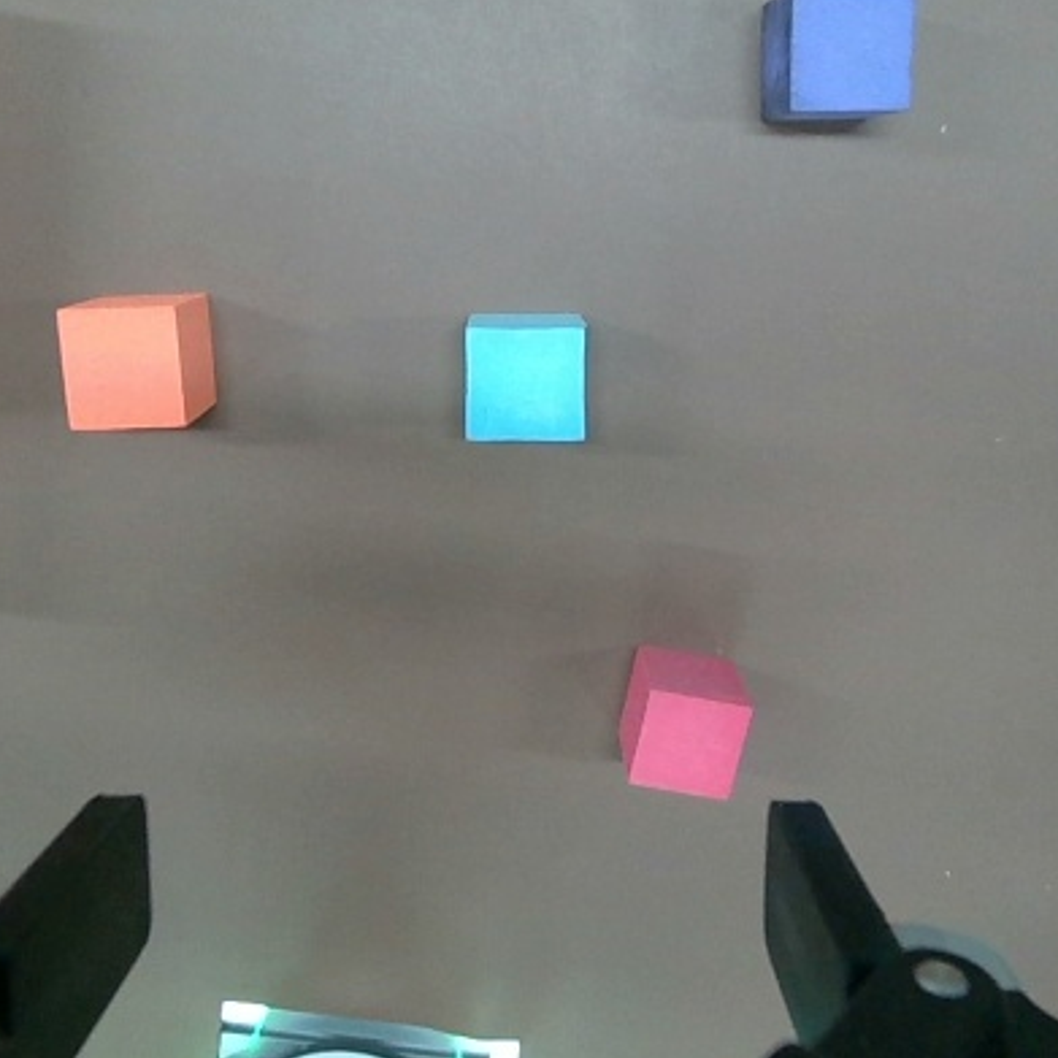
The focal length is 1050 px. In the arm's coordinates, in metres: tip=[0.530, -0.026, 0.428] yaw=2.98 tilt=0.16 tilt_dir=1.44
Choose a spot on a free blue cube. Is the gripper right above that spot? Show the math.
Free blue cube: pixel (523, 355)
Where the gripper would land: (502, 366)
Gap right in the picture ≈ 0.010 m
Gap up in the picture ≈ 0.005 m
Picture right, in the arm's axes = (cos(yaw), sin(yaw)) = (cos(2.98), sin(2.98)) = (-0.987, 0.161)
Picture up, in the arm's axes = (-sin(yaw), cos(yaw)) = (-0.161, -0.987)
Move = gap right * picture right + gap up * picture up = 0.010 * (-0.987, 0.161) + 0.005 * (-0.161, -0.987) = (-0.011, -0.003) m
New position = tip + move = (0.530, -0.026) + (-0.011, -0.003) = (0.519, -0.029) m
Length of the move = sqrt((-0.011)^2 + (-0.003)^2) = 0.011 m
Lined up (within 0.02 m)? 0.011 < 0.02, so yes
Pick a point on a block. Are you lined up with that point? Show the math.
Block: pixel (136, 350)
Where the gripper would land: (502, 366)
Gap right in the picture ≈ -0.183 m
Gap up in the picture ≈ 0.012 m
Picture right, in the arm's axes = (cos(yaw), sin(yaw)) = (cos(2.98), sin(2.98)) = (-0.987, 0.161)
Picture up, in the arm's axes = (-sin(yaw), cos(yaw)) = (-0.161, -0.987)
Move = gap right * picture right + gap up * picture up = -0.183 * (-0.987, 0.161) + 0.012 * (-0.161, -0.987) = (0.179, -0.041) m
New position = tip + move = (0.530, -0.026) + (0.179, -0.041) = (0.709, -0.067) m
Length of the move = sqrt(0.179^2 + (-0.041)^2) = 0.184 m
Lined up (within 0.02 m)? 0.184 >= 0.02, so no
